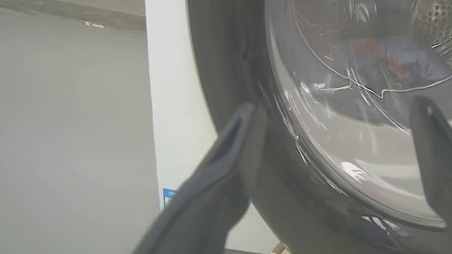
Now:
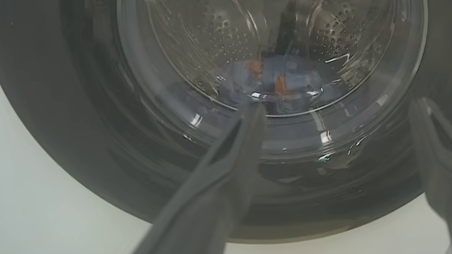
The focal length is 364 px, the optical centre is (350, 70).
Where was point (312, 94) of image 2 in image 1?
[420, 73]
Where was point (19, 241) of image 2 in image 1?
[181, 174]
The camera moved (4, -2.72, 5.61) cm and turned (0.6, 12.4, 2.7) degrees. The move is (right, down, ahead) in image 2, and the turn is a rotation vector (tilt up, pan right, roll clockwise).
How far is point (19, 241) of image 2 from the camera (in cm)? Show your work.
Match in image 1: (181, 174)
Lens distortion: too large to triangulate
Depth by eye ≈ 39.9 cm
